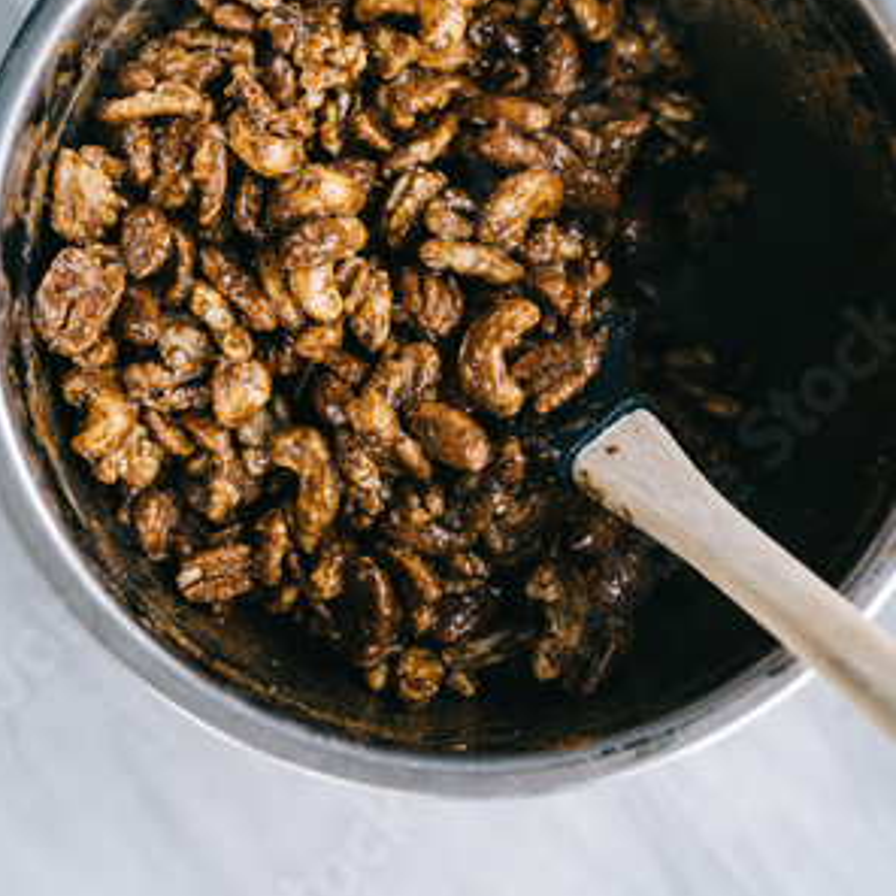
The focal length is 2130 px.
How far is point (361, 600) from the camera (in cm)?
48.7
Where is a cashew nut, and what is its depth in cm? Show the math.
Position in the image: (310, 482)
Edges: (298, 431), (319, 543)
Size in the image = sqrt((319 - 298)^2 + (543 - 431)^2) = 114 px
Real size ≈ 2.6 cm
Distance = focal length * real size / size in the image = 2130 * 2.6 / 114 = 48.6 cm
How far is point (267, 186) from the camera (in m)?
0.491
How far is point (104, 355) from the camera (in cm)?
48.4
